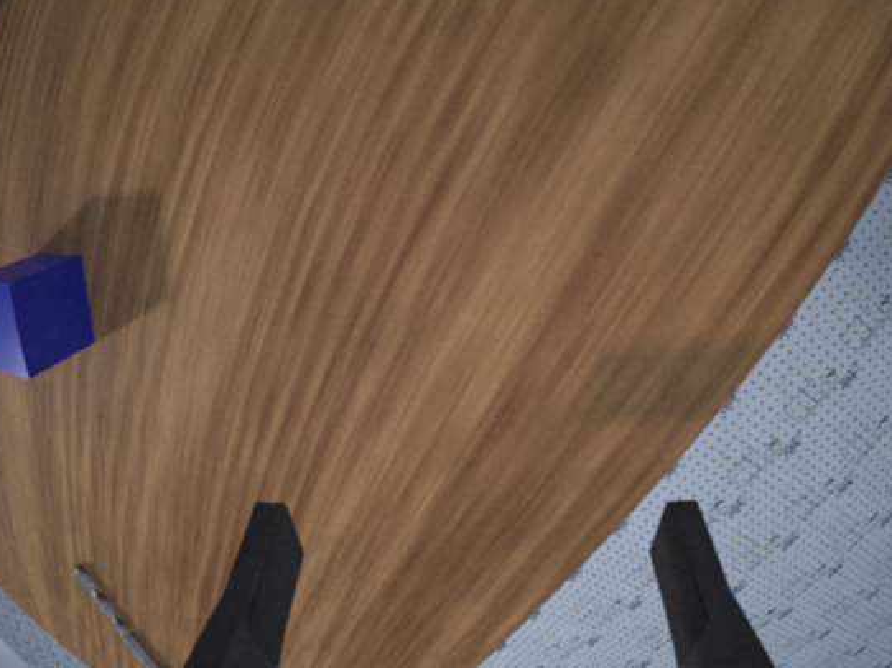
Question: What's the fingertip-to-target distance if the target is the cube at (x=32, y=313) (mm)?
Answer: approx. 140mm

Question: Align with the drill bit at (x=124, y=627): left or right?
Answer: left

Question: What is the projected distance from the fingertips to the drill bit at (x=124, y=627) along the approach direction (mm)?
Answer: approx. 44mm

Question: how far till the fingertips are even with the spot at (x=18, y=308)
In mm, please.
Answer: approx. 39mm

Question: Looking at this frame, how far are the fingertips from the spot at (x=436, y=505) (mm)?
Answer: approx. 41mm

